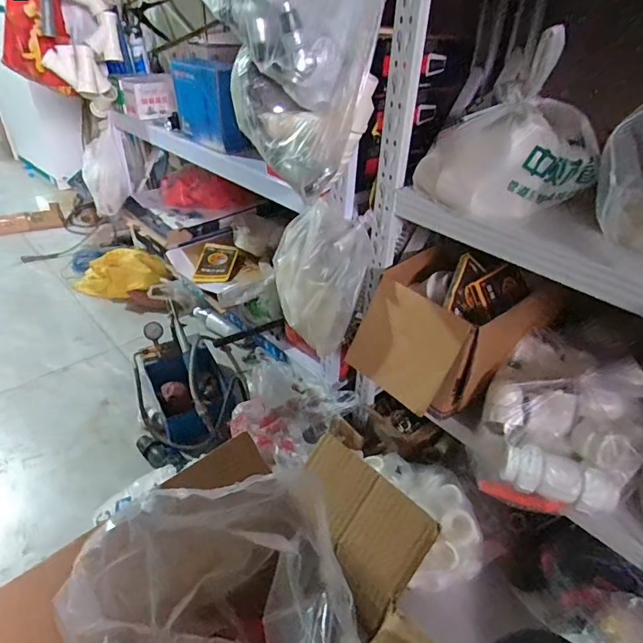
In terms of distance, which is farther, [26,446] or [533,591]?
[26,446]

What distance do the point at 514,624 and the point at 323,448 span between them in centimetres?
72.4

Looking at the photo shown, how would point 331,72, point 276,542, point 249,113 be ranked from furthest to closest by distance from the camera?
point 249,113 → point 331,72 → point 276,542

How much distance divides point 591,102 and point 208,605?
0.951 m

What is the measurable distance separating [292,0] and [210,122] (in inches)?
23.91

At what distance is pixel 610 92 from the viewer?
29.03 inches

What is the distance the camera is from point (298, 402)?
1098 millimetres

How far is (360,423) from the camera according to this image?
4.040 feet

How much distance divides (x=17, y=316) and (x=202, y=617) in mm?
1558

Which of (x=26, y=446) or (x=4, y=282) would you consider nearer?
(x=26, y=446)

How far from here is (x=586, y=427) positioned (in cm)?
84.5

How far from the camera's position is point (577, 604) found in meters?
0.889

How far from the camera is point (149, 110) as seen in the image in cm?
144.2

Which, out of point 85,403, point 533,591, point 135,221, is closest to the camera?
point 533,591

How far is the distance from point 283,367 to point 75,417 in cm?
59.3

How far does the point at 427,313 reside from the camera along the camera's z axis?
83.4 centimetres

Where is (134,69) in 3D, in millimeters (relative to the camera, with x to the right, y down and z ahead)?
(-649, -877, 1561)

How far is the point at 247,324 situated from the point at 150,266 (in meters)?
0.533

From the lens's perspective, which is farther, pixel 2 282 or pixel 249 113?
pixel 2 282

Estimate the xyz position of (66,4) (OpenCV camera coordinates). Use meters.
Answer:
(-0.766, -0.950, 1.350)

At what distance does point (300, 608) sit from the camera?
1.468ft

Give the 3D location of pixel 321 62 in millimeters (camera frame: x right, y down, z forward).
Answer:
(0, -367, 637)

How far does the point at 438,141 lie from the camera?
75.8 centimetres
